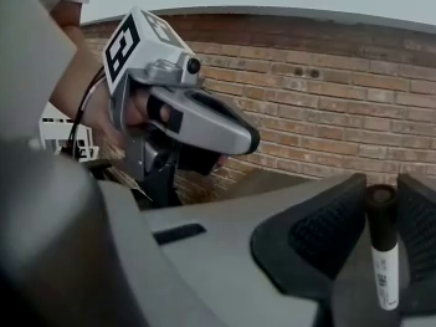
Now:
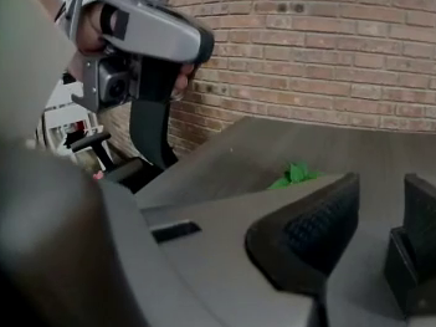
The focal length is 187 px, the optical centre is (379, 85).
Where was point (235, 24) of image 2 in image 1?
[251, 80]
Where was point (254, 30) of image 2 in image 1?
[269, 89]
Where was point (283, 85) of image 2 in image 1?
[295, 142]
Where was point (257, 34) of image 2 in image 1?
[273, 93]
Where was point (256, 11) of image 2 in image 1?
[273, 72]
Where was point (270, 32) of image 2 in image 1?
[285, 93]
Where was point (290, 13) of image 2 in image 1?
[305, 77]
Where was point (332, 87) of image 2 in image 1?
[341, 147]
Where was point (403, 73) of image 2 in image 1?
[407, 136]
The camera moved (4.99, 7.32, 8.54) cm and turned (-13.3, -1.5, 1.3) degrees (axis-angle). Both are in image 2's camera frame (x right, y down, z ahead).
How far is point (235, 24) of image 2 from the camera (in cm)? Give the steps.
Match in image 1: (251, 80)
Lens distortion: too large to triangulate
Estimated depth ≈ 65.4 cm
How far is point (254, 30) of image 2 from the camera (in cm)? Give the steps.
Match in image 1: (269, 89)
Lens distortion: too large to triangulate
Estimated depth ≈ 66.2 cm
